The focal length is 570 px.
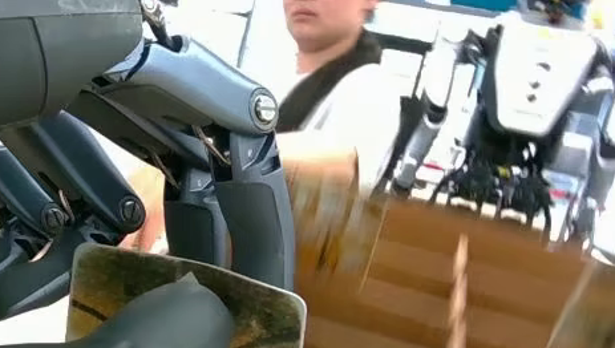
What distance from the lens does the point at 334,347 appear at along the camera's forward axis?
0.559 feet

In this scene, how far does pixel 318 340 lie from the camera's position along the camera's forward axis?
0.17 meters

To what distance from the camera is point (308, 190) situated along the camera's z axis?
0.19 meters

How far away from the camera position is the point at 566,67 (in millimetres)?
1845
